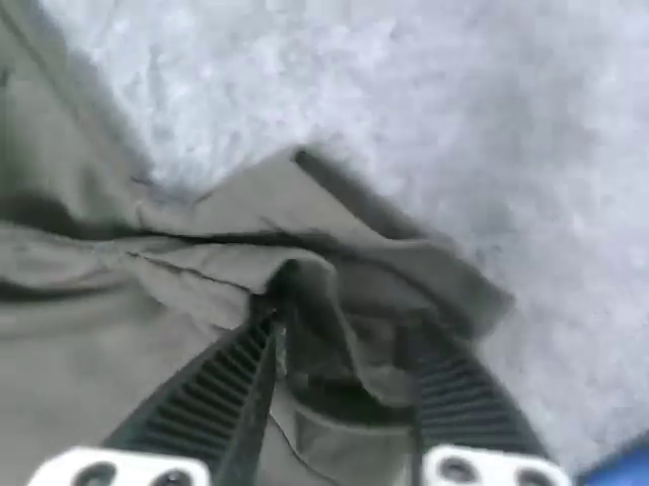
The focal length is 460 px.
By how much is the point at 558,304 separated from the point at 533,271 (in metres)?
0.02

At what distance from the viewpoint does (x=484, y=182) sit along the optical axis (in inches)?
6.81

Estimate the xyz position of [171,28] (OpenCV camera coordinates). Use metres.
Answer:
(-0.044, -0.063, 0.138)

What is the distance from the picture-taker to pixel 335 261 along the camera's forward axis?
6.05 inches

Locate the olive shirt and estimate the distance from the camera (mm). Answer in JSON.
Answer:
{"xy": [122, 304], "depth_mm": 145}

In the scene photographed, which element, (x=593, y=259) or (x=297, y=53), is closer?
(x=297, y=53)

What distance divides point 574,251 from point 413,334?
0.360 feet

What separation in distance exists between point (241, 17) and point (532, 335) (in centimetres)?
16.4

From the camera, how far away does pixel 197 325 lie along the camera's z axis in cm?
15.1

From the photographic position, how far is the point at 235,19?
14.2 cm

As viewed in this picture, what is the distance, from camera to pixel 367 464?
172 millimetres

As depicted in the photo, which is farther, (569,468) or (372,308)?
(569,468)

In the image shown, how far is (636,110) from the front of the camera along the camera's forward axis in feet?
0.60

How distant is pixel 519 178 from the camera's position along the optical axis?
0.578 feet

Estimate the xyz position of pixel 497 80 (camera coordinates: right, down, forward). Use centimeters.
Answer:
(6.4, -5.7, 16.6)

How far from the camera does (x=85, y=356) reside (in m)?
0.15

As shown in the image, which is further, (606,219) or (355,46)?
(606,219)

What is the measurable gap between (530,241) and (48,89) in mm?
174
